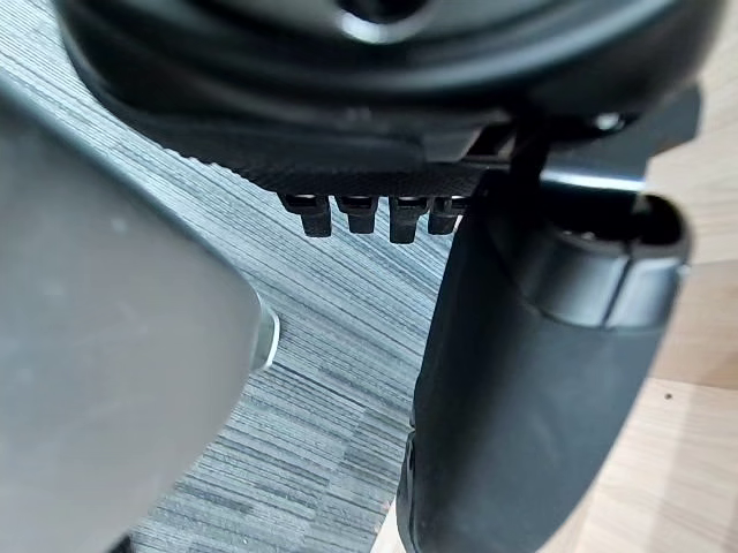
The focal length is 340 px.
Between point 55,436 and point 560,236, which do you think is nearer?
point 560,236

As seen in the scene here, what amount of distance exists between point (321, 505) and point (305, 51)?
0.611m

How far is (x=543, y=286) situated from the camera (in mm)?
43

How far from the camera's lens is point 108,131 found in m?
0.436

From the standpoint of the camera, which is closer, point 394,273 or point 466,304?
point 466,304

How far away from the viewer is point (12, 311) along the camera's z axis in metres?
0.067

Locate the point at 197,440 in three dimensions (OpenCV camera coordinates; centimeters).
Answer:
(-6.9, 5.5, 12.7)

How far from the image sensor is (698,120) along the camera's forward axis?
2.00 inches

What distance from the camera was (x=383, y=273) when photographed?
1.918ft

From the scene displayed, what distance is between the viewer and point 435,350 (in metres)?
0.062

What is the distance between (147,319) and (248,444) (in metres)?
0.462

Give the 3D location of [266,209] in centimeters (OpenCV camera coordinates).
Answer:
(-17.5, -12.6, 51.3)

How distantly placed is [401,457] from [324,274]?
13.23 inches

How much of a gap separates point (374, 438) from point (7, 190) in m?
0.569

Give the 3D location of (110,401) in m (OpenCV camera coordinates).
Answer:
(-0.071, 0.028, 0.089)

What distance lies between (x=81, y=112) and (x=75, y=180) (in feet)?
1.660

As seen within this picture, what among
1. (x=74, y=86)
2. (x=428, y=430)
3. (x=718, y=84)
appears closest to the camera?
(x=428, y=430)

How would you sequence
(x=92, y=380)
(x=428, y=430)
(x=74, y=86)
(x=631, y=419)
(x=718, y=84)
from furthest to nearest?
1. (x=631, y=419)
2. (x=74, y=86)
3. (x=718, y=84)
4. (x=92, y=380)
5. (x=428, y=430)

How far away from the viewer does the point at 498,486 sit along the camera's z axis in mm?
55

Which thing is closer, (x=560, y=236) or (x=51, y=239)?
(x=560, y=236)

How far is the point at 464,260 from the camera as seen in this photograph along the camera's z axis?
0.176 feet

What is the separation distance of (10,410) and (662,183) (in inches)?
17.46

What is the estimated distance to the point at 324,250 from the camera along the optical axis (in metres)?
0.546
